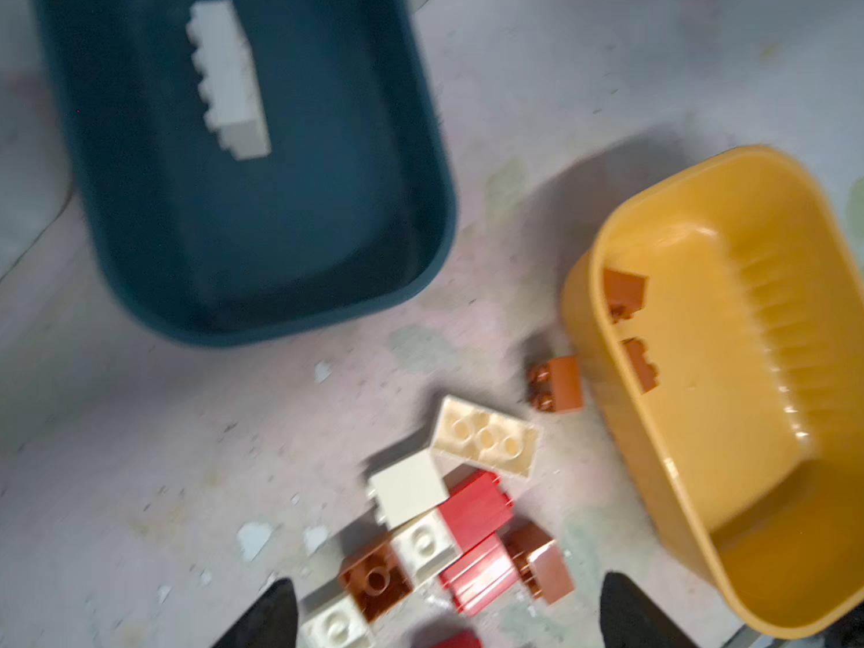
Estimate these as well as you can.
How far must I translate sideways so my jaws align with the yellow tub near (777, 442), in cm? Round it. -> 25 cm to the right
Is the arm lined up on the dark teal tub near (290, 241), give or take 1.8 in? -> nope
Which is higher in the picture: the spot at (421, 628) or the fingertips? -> the fingertips
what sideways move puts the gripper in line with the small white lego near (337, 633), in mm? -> 66 mm to the left
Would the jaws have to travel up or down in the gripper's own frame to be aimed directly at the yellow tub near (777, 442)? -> down
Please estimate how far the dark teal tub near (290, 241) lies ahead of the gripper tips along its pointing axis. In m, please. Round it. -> 0.19 m
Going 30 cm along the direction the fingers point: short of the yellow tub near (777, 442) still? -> nope
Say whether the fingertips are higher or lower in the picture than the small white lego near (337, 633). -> higher
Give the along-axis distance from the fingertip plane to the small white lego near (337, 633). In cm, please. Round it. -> 8 cm
